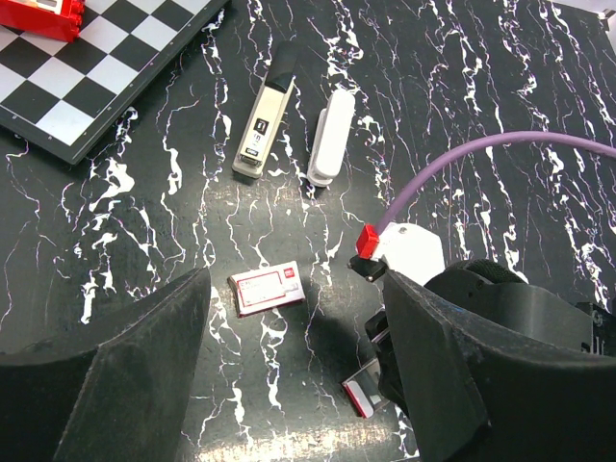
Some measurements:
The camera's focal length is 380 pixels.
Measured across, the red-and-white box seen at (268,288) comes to 4 centimetres.
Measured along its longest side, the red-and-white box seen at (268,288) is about 7 centimetres.
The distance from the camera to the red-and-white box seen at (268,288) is 37 centimetres.
